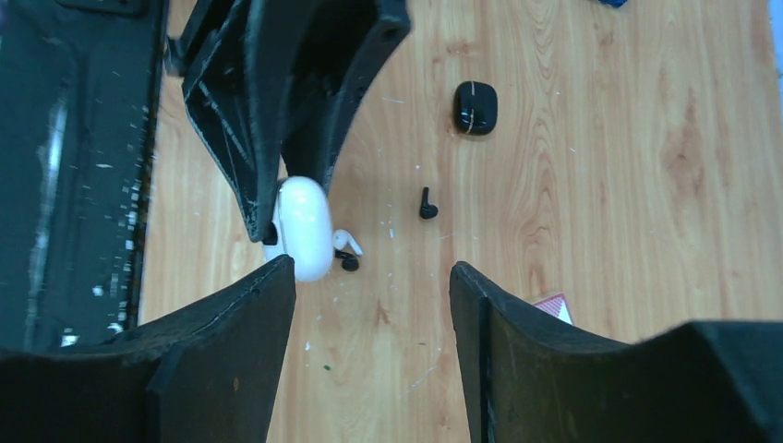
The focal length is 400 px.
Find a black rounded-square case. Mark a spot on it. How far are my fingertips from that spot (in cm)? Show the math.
Where the fingertips would meet: at (371, 267), depth ≈ 14.9 cm
Black rounded-square case: at (475, 107), depth ≈ 38.2 cm
Forward = object depth - fingertip depth = 38.2 - 14.9 = 23.3 cm
Right of the fingertips ≈ 9.1 cm
Down from the fingertips ≈ -12.6 cm
Distance = sqrt(forward^2 + right^2 + down^2) = sqrt(23.3^2 + 9.1^2 + (-12.6)^2) = 28.0 cm
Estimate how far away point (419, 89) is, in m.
0.398
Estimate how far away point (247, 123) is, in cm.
18.2
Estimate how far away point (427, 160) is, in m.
0.389
